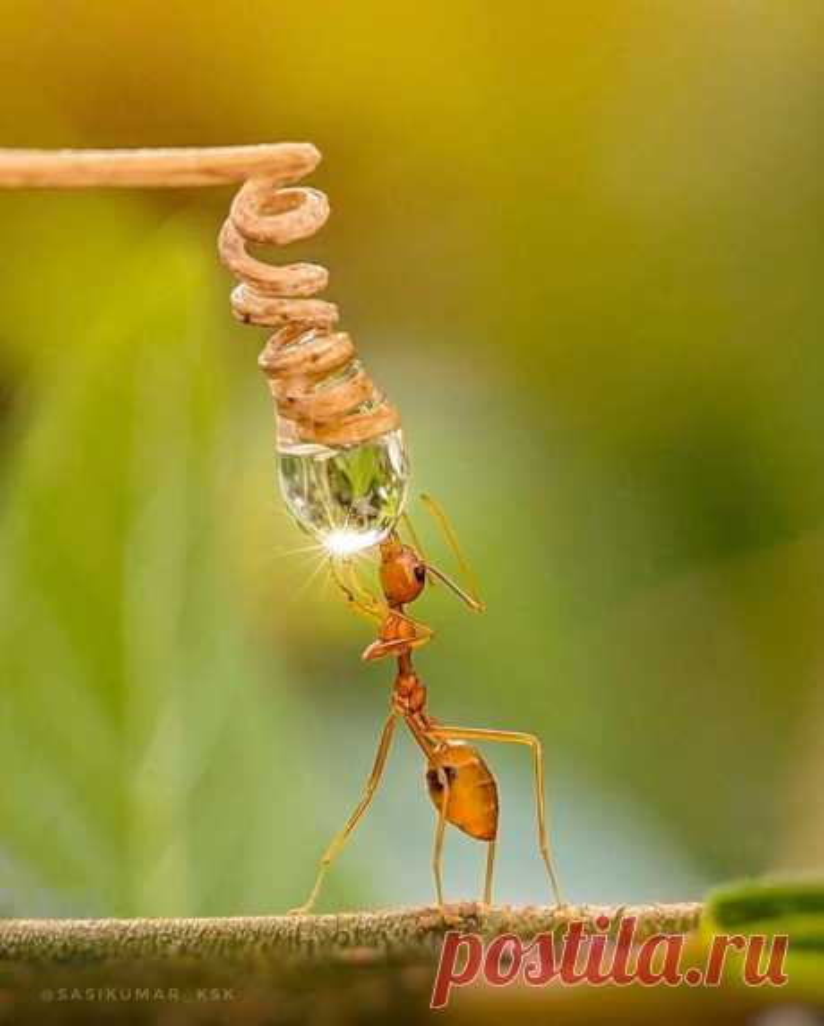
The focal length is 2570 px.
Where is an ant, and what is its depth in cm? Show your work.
Position in the image: (409, 702)
Opposite edges: (394, 530), (484, 903)
Size in the image = √((484 - 394)² + (903 - 530)²) = 384 px
Real size ≈ 1.2 cm
Distance = focal length × real size / size in the image = 2570 × 1.2 / 384 = 8.0 cm
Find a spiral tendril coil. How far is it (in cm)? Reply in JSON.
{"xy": [294, 314], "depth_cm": 6.6}
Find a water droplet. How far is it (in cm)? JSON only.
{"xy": [346, 489], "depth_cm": 6.7}
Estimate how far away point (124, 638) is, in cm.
8.7
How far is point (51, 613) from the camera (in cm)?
8.8
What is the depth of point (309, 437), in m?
0.07
